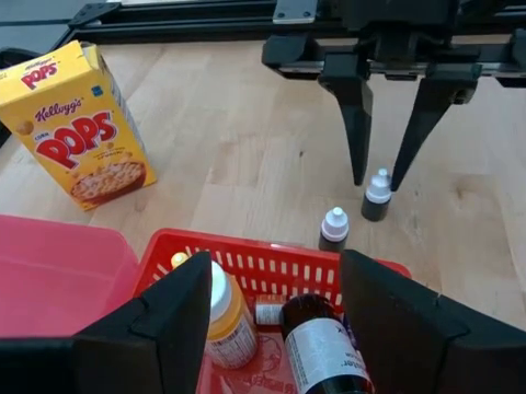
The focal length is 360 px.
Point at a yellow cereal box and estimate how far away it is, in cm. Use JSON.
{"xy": [60, 108], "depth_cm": 23.9}
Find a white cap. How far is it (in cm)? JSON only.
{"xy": [333, 226], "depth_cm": 22.9}
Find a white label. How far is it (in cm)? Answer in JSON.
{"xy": [323, 356], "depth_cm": 17.2}
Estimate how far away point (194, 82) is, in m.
0.409
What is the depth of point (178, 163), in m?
0.337
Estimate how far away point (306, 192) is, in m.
0.294
